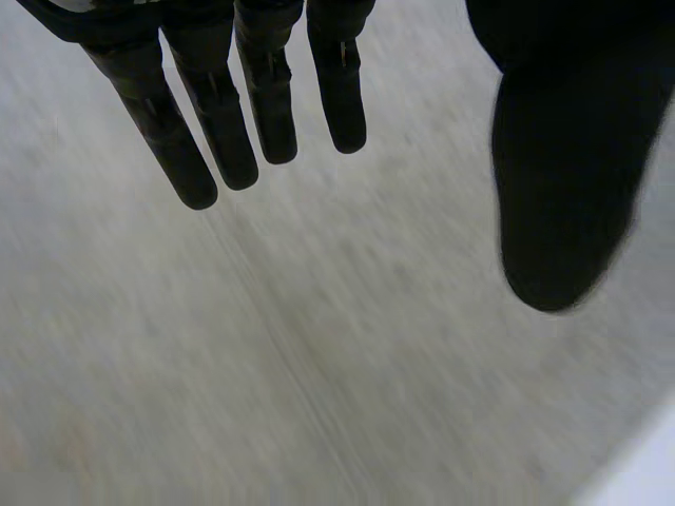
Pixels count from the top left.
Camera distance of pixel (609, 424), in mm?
598mm
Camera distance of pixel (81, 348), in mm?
455mm
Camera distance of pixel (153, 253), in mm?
510mm
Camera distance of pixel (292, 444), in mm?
479mm
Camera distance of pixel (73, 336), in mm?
457mm
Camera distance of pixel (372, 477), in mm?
490mm
